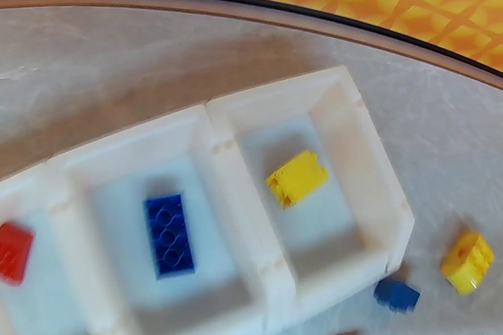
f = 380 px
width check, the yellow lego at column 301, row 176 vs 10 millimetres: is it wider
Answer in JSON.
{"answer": true}
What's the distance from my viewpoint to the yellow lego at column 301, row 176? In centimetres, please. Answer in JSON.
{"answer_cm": 31.7}
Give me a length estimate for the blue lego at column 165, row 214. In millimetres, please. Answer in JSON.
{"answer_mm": 62}
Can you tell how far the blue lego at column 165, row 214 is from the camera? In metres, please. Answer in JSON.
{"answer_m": 0.297}
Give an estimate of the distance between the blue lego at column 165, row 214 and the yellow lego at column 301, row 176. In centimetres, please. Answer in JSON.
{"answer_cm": 11.6}
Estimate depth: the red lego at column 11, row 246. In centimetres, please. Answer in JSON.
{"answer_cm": 25.8}
